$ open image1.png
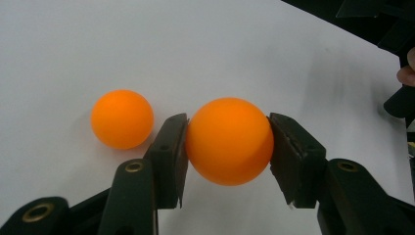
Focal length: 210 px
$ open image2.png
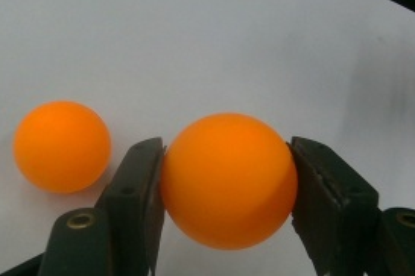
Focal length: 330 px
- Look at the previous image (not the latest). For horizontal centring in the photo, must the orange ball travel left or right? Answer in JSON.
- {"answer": "right"}
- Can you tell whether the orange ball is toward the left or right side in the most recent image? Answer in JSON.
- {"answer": "left"}
